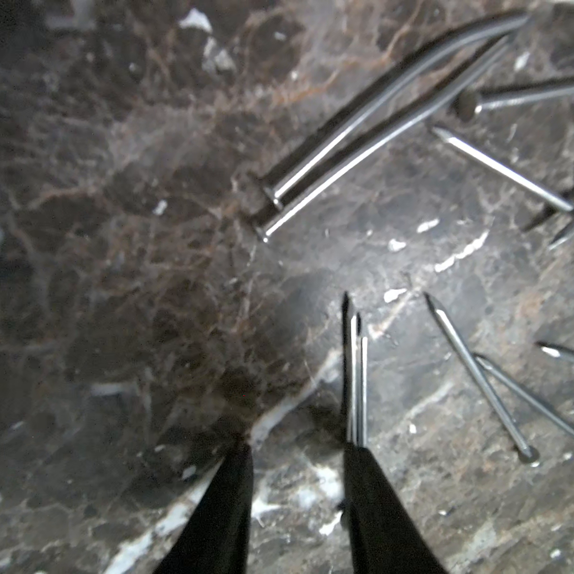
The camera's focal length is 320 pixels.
To bring the tool in line with the nail at x=527, y=453, nudge it right.
